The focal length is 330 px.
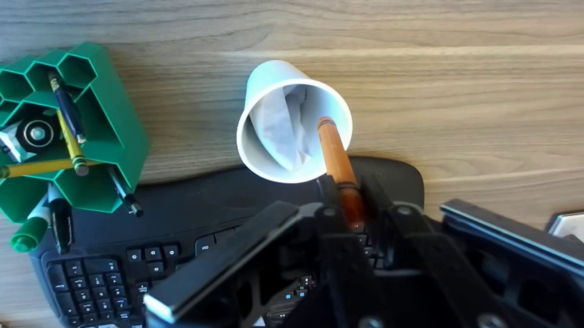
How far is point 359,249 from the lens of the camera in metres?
0.098

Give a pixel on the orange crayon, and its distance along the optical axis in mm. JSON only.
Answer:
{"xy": [335, 152], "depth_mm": 186}

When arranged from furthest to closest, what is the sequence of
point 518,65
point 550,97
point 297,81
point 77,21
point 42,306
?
point 42,306 → point 550,97 → point 518,65 → point 77,21 → point 297,81

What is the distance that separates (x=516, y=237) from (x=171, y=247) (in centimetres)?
34.8

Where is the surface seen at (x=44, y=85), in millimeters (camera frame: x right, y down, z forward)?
(-194, -61, 264)

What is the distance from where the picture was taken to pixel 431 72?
36.0cm

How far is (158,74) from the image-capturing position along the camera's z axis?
314 millimetres

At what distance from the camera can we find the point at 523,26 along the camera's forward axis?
1.155 feet

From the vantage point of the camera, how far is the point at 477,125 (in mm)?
404

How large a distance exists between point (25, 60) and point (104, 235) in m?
0.185

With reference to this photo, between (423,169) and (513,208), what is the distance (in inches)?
6.95

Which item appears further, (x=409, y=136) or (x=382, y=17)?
(x=409, y=136)

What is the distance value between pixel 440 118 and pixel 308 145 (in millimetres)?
197

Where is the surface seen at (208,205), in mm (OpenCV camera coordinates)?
(-92, 46, 370)

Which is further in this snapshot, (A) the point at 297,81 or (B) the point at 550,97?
(B) the point at 550,97

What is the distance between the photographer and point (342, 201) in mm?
153

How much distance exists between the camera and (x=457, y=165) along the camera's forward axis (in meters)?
0.428

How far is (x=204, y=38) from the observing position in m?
0.305
